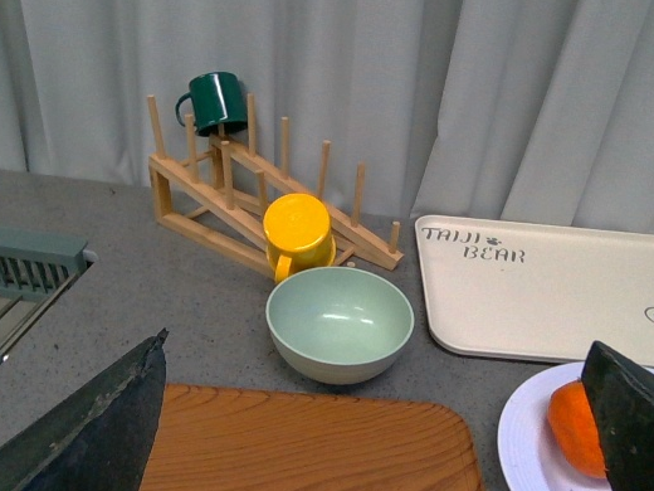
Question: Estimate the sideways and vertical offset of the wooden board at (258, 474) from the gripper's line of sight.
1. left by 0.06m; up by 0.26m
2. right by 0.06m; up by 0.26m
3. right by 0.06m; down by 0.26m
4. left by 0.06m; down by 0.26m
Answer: 4. left by 0.06m; down by 0.26m

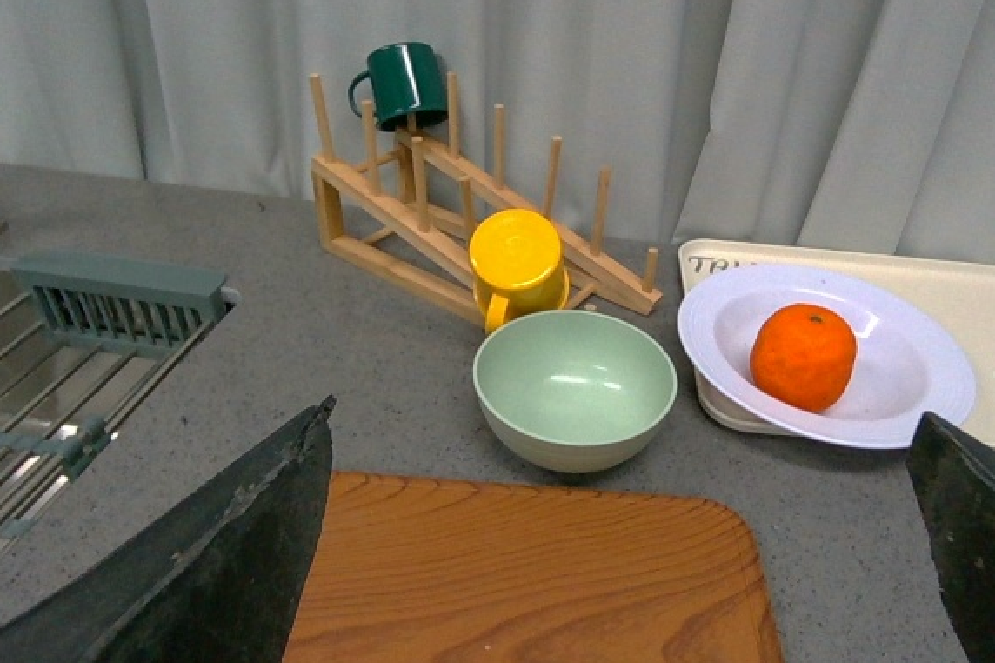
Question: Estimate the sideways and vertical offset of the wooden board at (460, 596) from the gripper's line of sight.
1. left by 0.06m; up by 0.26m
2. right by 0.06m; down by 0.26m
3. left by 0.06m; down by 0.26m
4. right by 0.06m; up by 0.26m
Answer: 3. left by 0.06m; down by 0.26m

